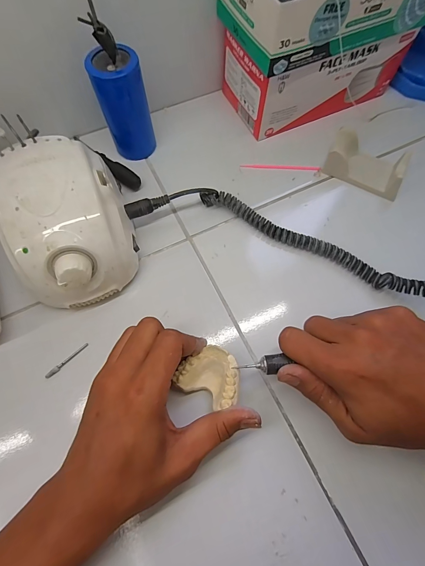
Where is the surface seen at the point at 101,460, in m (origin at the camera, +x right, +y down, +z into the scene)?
(-0.073, 0.118, 0.196)

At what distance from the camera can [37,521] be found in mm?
192

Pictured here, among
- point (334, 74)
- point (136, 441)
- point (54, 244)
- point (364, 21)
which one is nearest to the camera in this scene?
point (136, 441)

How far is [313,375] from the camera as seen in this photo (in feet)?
0.742

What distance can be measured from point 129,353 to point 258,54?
299 mm

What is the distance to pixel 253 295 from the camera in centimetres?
30.5

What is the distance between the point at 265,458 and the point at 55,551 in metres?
0.157

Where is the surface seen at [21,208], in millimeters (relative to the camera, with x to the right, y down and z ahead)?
(-157, -61, 244)

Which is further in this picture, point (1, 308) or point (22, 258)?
point (1, 308)

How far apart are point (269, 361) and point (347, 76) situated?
0.334 meters

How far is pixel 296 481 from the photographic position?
0.243 metres

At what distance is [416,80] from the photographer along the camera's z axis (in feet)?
1.263

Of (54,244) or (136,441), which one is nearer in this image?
(136,441)

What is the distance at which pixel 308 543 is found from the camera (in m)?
0.228

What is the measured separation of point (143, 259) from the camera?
31.5 centimetres

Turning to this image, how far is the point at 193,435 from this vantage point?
217 mm

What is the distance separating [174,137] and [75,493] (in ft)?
1.300

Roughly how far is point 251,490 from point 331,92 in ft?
1.376

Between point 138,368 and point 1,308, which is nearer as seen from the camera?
point 138,368

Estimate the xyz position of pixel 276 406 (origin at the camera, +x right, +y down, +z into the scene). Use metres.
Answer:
(0.057, 0.111, 0.265)

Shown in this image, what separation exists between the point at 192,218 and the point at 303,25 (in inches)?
7.82

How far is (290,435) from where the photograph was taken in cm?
25.6

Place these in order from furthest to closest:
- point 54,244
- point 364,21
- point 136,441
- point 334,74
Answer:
point 334,74 → point 364,21 → point 54,244 → point 136,441
